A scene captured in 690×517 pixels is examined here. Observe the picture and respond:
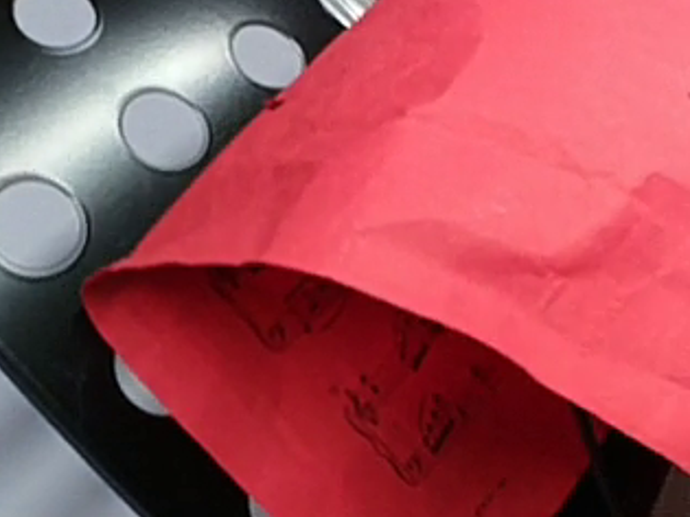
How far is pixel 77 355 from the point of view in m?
0.15

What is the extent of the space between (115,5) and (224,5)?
3.3 centimetres

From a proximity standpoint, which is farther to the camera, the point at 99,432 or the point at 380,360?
the point at 380,360

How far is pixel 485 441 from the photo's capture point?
0.595ft

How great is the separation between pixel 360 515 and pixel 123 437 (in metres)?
0.06

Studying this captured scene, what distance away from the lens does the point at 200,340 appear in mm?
162

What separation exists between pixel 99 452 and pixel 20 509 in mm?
412

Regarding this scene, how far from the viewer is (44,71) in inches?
6.54

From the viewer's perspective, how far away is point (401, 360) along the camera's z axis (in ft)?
0.59

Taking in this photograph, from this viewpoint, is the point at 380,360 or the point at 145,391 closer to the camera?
the point at 145,391

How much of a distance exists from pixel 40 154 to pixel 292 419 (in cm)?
8.5

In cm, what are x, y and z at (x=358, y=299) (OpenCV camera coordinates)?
(0.3, 1.0, 18.4)

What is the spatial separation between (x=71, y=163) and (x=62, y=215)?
0.01 meters

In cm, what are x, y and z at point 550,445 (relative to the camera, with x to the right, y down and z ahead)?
(5.6, 4.9, 18.7)

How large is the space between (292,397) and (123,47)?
9.9 cm

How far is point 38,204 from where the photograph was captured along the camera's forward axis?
0.506 ft

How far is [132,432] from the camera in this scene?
14.8 cm

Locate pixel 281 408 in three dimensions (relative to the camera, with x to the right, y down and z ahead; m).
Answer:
(-0.014, 0.034, 0.165)

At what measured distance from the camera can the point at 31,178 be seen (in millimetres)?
156

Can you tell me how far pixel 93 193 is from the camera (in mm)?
162
